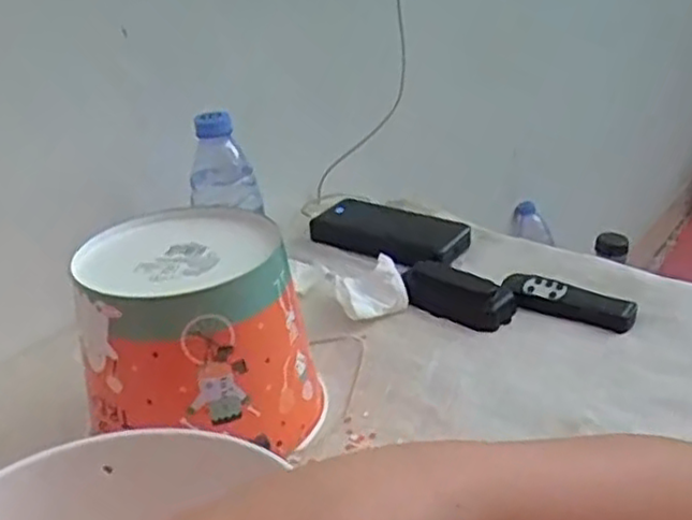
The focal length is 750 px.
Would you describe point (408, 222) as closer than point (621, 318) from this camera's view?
No

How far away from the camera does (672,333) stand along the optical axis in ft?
1.93

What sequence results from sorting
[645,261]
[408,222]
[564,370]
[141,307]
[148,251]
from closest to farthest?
[141,307] → [148,251] → [564,370] → [408,222] → [645,261]

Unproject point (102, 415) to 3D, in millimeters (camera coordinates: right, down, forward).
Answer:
(-153, 97, 484)

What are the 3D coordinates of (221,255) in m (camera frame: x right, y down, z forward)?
(-0.082, -0.003, 0.505)

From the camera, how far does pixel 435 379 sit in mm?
569

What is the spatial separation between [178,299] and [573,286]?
0.36m

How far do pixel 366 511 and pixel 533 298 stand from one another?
46.3 cm

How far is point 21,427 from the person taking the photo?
563 mm

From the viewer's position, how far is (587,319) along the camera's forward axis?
24.57 inches

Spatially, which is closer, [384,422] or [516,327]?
[384,422]

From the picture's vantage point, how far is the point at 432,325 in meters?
0.64

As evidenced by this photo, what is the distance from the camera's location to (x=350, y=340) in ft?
2.04

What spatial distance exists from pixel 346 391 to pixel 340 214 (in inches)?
11.71

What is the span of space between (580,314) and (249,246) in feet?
0.97

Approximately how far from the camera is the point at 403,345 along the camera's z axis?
0.61 metres

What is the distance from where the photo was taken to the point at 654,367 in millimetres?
552

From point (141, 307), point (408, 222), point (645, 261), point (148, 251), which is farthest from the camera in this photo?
point (645, 261)

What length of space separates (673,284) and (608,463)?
42.0 cm

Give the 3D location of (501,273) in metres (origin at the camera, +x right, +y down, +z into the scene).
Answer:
(0.150, 0.013, 0.719)

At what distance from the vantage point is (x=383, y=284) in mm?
654

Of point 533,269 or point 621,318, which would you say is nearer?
point 621,318

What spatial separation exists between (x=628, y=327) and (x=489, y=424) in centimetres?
16.5
